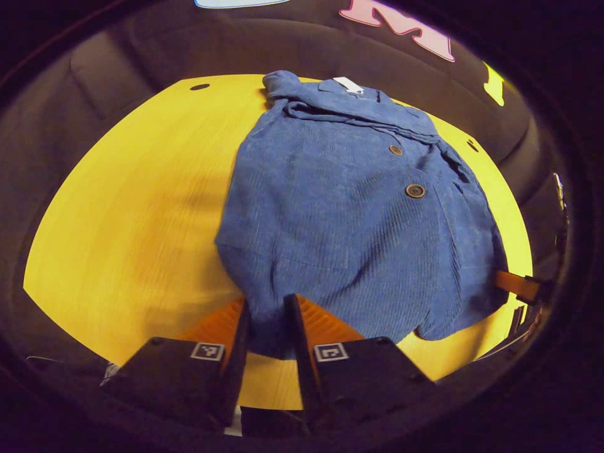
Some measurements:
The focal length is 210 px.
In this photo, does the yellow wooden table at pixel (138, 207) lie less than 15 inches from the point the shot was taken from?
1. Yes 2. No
1
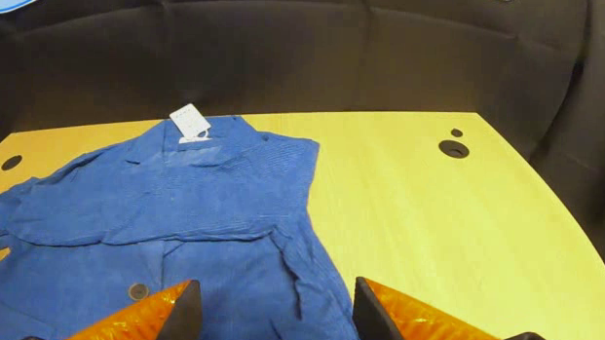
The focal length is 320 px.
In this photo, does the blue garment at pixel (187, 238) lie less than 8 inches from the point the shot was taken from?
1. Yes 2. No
2
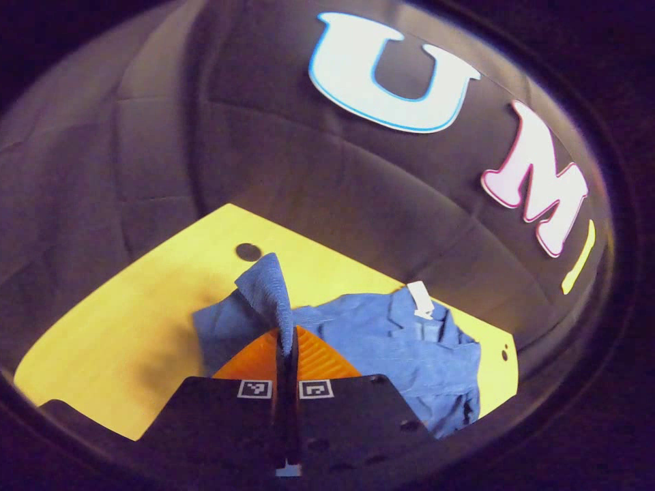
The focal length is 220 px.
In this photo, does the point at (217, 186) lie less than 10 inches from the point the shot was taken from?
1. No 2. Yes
1
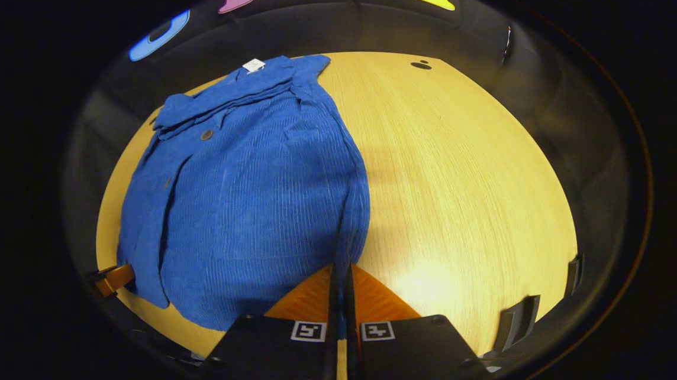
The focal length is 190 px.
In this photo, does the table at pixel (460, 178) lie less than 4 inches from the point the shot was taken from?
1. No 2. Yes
1
